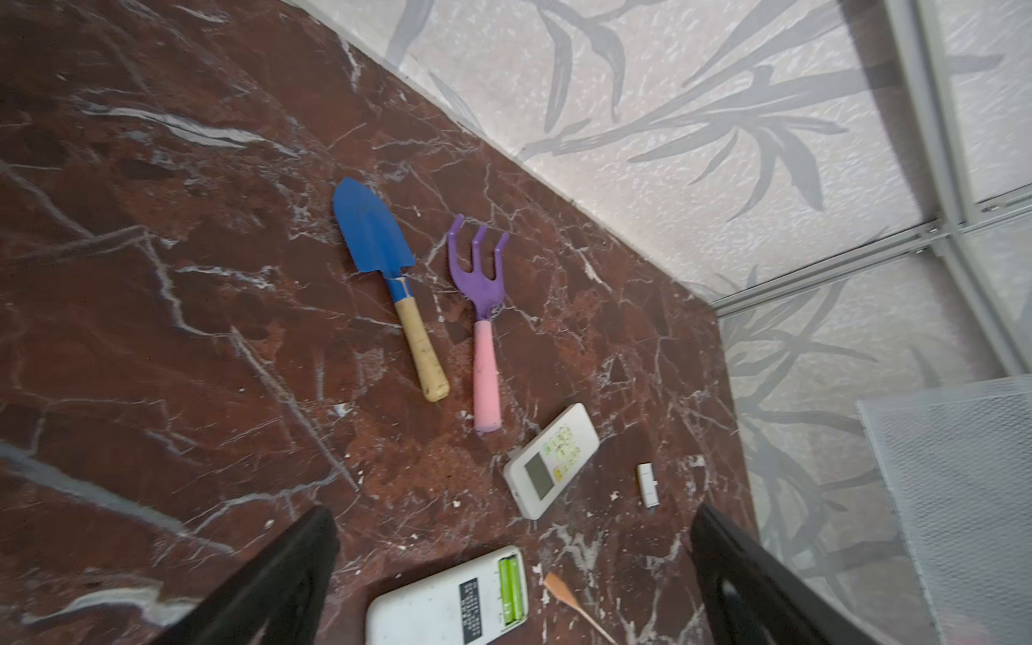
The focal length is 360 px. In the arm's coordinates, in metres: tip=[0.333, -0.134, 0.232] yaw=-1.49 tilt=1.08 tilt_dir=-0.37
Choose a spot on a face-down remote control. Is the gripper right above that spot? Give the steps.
Face-down remote control: at (430, 611)
Going straight down, the gripper lands at: (305, 521)
Gap right in the image ~ 0.091 m
Gap up in the image ~ -0.056 m
Image right, in the arm's axes = (cos(yaw), sin(yaw)) = (cos(-1.49), sin(-1.49)) = (0.081, -0.997)
Image up, in the arm's axes = (-sin(yaw), cos(yaw)) = (0.997, 0.081)
Move = gap right * image right + gap up * image up = 0.091 * (0.081, -0.997) + (-0.056) * (0.997, 0.081) = (-0.048, -0.095) m
New position = tip + move = (0.333, -0.134) + (-0.048, -0.095) = (0.285, -0.229) m
Length of the move = sqrt((-0.048)**2 + (-0.095)**2) = 0.106 m
Lined up (within 0.02 m)? 0.106 >= 0.02, so no
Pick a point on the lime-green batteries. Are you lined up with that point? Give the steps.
Lime-green batteries: at (512, 592)
Going straight down, the gripper lands at: (305, 521)
Gap right in the image ~ 0.167 m
Gap up in the image ~ -0.053 m
Image right, in the arm's axes = (cos(yaw), sin(yaw)) = (cos(-1.49), sin(-1.49)) = (0.081, -0.997)
Image up, in the arm's axes = (-sin(yaw), cos(yaw)) = (0.997, 0.081)
Move = gap right * image right + gap up * image up = 0.167 * (0.081, -0.997) + (-0.053) * (0.997, 0.081) = (-0.039, -0.171) m
New position = tip + move = (0.333, -0.134) + (-0.039, -0.171) = (0.294, -0.305) m
Length of the move = sqrt((-0.039)**2 + (-0.171)**2) = 0.175 m
Lined up (within 0.02 m)? 0.175 >= 0.02, so no
